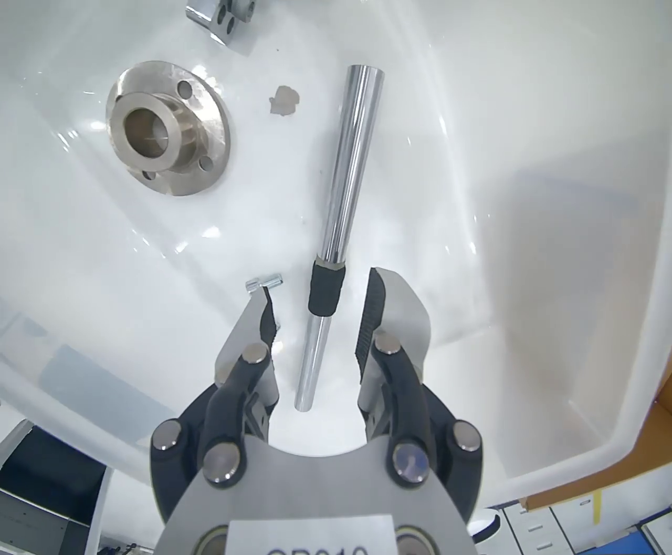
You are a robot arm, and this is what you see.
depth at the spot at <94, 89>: 4.5 inches.
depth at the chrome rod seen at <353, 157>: 4.8 inches.
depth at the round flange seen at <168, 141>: 4.3 inches.
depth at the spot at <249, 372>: 3.1 inches.
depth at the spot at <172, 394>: 8.8 inches.
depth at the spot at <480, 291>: 6.8 inches.
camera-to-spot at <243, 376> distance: 3.1 inches.
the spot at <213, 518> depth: 2.0 inches.
